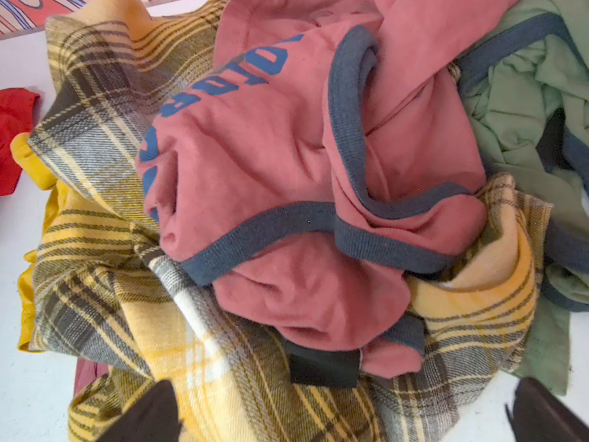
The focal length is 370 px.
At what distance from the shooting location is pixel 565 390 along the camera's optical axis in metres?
0.201

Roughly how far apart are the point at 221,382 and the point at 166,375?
30 millimetres

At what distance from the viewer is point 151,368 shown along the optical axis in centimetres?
20.4

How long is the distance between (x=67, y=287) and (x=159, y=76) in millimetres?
128

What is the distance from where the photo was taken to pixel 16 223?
17.57 inches

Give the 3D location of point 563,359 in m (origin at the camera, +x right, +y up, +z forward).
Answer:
(0.157, -0.075, 0.205)

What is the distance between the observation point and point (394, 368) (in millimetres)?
202

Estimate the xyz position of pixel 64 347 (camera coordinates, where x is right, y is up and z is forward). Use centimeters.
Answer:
(-12.0, -6.1, 22.1)

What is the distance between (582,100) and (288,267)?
22.0 cm

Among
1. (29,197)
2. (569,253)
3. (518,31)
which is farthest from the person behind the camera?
(29,197)

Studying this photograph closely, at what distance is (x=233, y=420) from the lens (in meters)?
0.190

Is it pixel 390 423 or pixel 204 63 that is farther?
pixel 204 63

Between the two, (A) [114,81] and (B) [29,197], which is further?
(B) [29,197]

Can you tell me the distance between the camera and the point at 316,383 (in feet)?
0.667

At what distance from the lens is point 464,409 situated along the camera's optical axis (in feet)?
0.725

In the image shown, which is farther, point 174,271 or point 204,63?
point 204,63

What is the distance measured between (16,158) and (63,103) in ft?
0.676

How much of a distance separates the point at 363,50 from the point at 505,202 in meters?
0.110

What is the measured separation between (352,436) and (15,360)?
32.8 centimetres

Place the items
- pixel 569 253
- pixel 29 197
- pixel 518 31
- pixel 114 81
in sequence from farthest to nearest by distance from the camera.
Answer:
pixel 29 197 > pixel 518 31 > pixel 114 81 > pixel 569 253

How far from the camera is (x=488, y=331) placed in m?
0.192

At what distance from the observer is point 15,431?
0.349m

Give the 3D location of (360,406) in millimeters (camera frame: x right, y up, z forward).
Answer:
(38, -95, 211)
